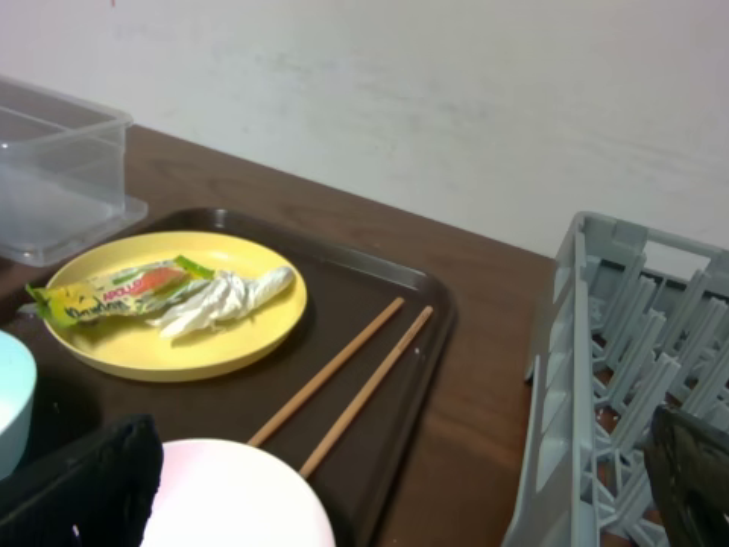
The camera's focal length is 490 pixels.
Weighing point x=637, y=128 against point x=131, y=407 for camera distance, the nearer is point x=131, y=407.
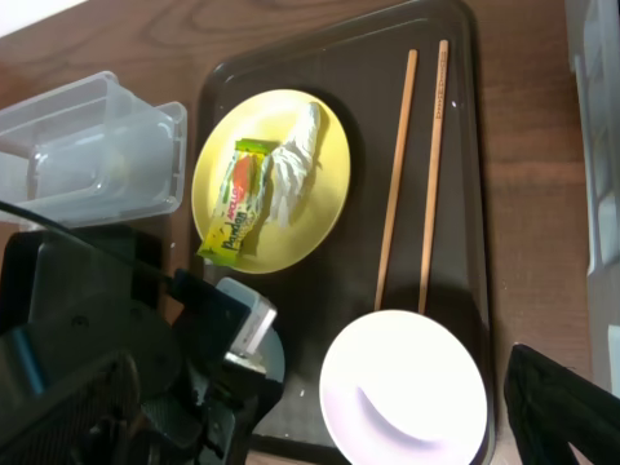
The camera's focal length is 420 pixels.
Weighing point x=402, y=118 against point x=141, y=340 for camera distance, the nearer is point x=141, y=340.
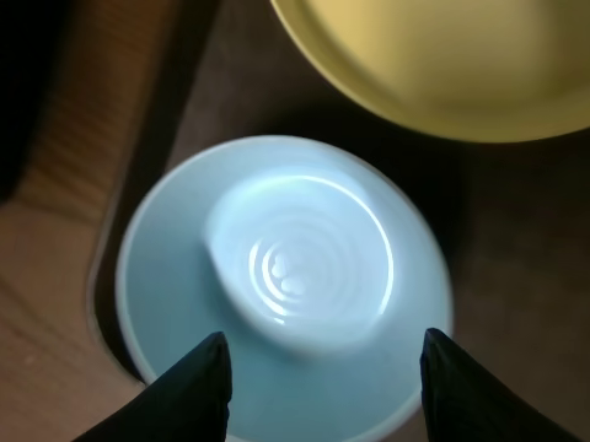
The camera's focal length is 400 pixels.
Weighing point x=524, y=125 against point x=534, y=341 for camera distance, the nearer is point x=524, y=125.
